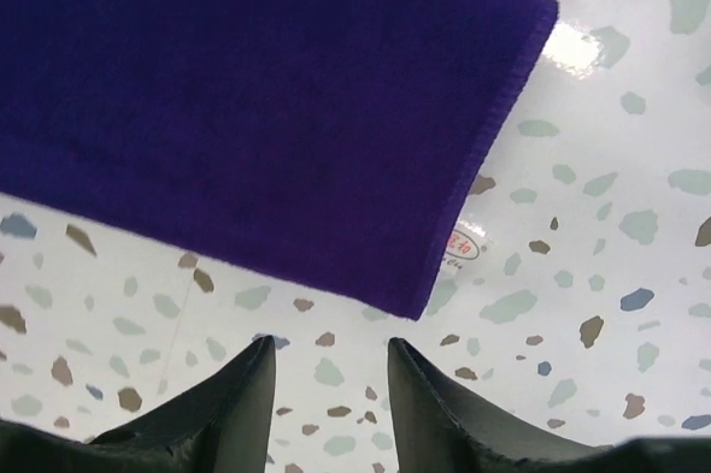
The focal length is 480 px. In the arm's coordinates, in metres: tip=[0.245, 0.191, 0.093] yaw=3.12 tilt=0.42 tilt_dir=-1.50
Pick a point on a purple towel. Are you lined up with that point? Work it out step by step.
Purple towel: pixel (299, 140)
Where the gripper would land: (338, 261)
Offset right in the image ≈ -0.016 m
Offset up in the image ≈ 0.053 m
Image right, in the arm's axes = (cos(yaw), sin(yaw)) = (cos(3.12), sin(3.12)) = (-1.000, 0.022)
Image up, in the arm's axes = (-sin(yaw), cos(yaw)) = (-0.022, -1.000)
Move = offset right · image right + offset up · image up = -0.016 · (-1.000, 0.022) + 0.053 · (-0.022, -1.000) = (0.015, -0.053) m
New position = tip + move = (0.245, 0.191) + (0.015, -0.053) = (0.260, 0.138) m
Distance to move = √(0.015² + (-0.053)²) = 0.055 m
Lined up (within 0.02 m)? 0.055 ≥ 0.02, so no
